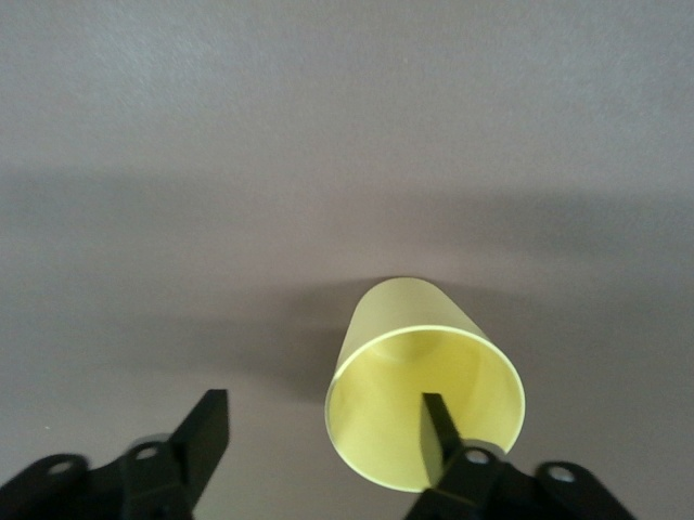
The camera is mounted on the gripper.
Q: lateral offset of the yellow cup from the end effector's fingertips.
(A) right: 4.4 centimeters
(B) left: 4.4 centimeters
(A)
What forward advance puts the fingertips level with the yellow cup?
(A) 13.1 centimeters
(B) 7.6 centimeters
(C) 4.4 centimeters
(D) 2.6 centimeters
(B)
